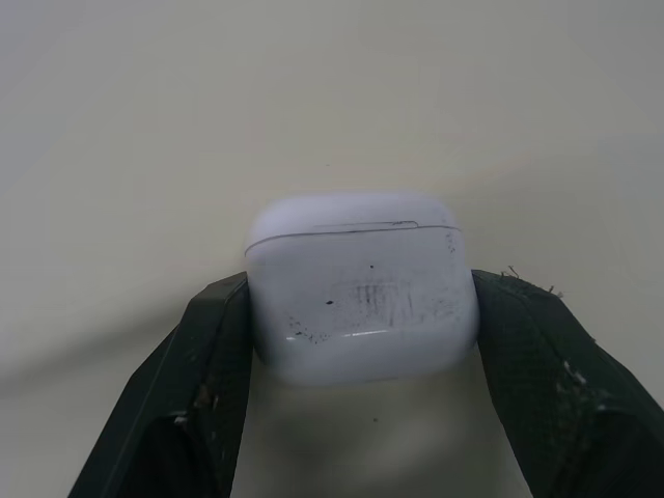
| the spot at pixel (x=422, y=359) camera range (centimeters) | 8.5 |
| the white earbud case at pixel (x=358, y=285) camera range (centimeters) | 8.5 |
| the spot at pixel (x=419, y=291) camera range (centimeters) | 8.6 |
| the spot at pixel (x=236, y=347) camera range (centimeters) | 7.8 |
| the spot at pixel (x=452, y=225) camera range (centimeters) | 9.3 |
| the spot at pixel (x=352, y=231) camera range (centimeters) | 8.9 |
